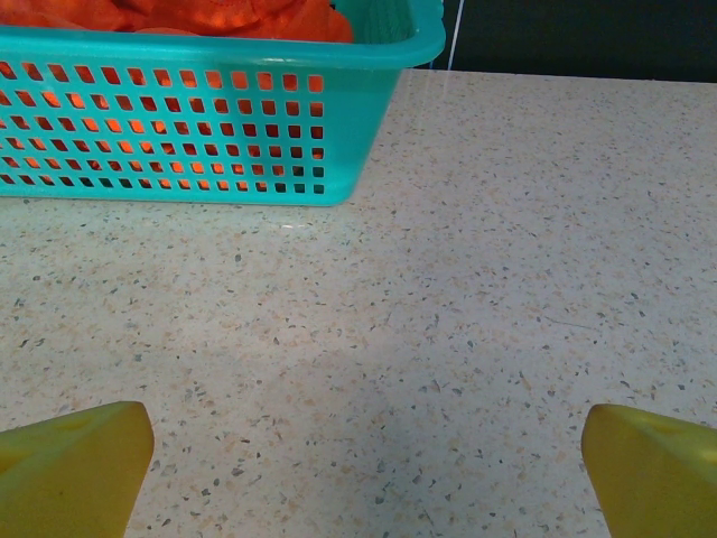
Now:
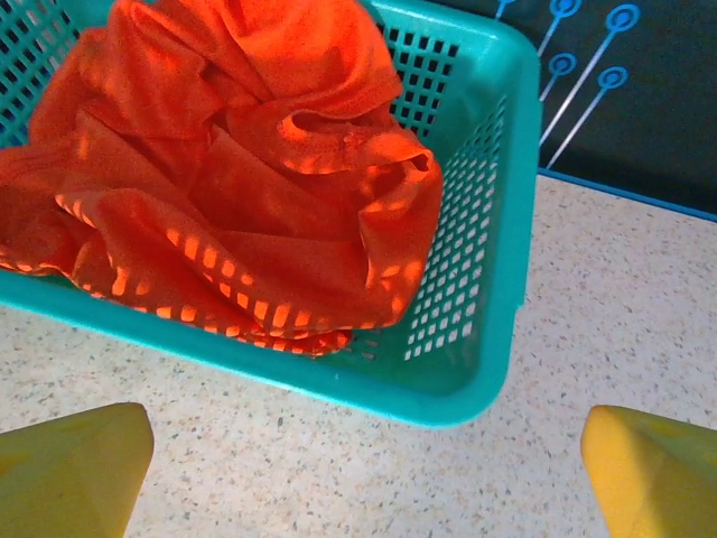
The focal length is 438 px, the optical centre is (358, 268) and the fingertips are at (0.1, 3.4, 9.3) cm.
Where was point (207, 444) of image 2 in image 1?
[155, 290]
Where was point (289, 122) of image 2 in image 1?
out of view
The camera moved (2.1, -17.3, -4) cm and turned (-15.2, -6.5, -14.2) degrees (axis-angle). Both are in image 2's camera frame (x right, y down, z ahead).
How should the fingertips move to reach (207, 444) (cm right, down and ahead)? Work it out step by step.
Match in image 1: (155, 290)
Lens distortion: small
With the camera's turn undone = (155, 290) rotated by (15.2, 6.5, 14.2) degrees = (221, 130)
Disparity in y = 130 - 444 = -314 px
Pixels from centre = 130 - 268 = -138 px
Depth = (focal length * move down - pixels from centre * move ahead) / disparity = (438 * (-17.3) - (-138) * (-4)) / (-314) = (-7577.4 - 552) / (-314) = -8129.4 / (-314) = 25.9 cm
Right of the camera = (x - centre x) * depth / focal length = (207 - 358) * 25.9 / 438 = -8.9 cm
Down from the camera = (y - centre y) * depth / focal length = (444 - 268) * 25.9 / 438 = 10.4 cm
Offset = (right, down, depth) - fingertips = (-8.9, 10.4, 25.9) - (0.1, 3.4, 9.3) = (-9.0, 7.0, 16.6) cm
Between the fingers? no
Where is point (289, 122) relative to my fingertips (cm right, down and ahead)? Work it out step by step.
Match in image 1: out of view, so can't triangulate
Depth: about 24.5 cm
Right of the camera = (x - centre x) * depth / focal length = (289 - 358) * 24.5 / 438 = -3.9 cm
Down from the camera = (y - centre y) * depth / focal length = (122 - 268) * 24.5 / 438 = -8.2 cm
Offset = (right, down, depth) - fingertips = (-3.9, -8.2, 24.5) - (0.1, 3.4, 9.3) = (-4.0, -11.6, 15.2) cm
Between the fingers? no
